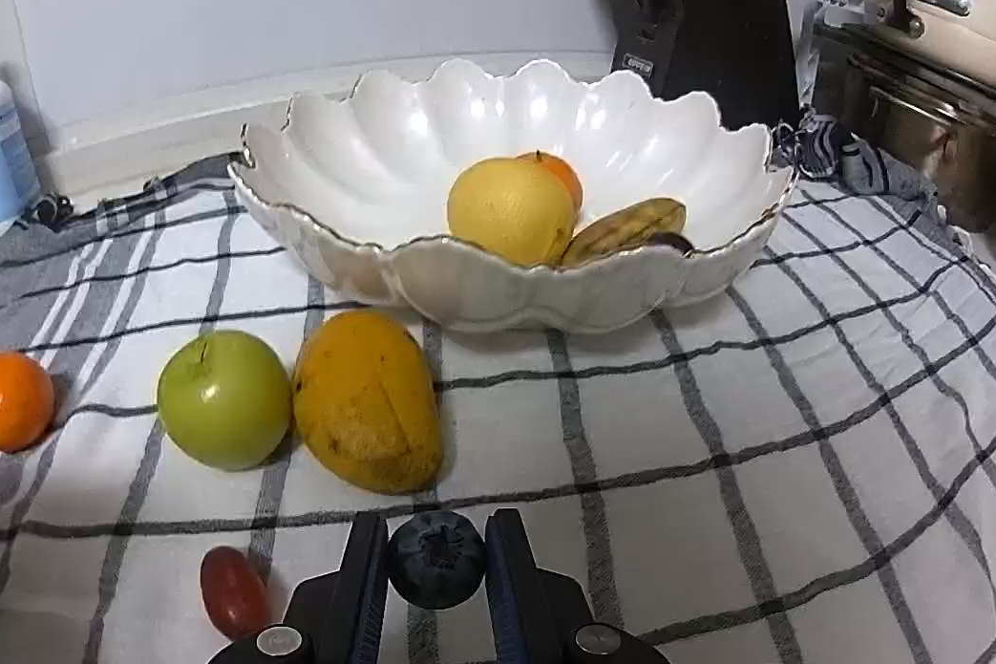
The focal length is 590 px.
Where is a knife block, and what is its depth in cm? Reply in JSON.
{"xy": [720, 32], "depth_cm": 34.6}
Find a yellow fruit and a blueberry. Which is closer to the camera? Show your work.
Yellow fruit: pixel (365, 395), depth ≈ 18.9 cm
Blueberry: pixel (438, 550), depth ≈ 11.2 cm
Compare the depths: 11.2 < 18.9
Closer: blueberry
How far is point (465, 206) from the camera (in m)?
0.251
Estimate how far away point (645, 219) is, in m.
0.265
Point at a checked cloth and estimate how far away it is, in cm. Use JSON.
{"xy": [837, 473], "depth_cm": 18.7}
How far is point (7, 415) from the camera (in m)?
0.199
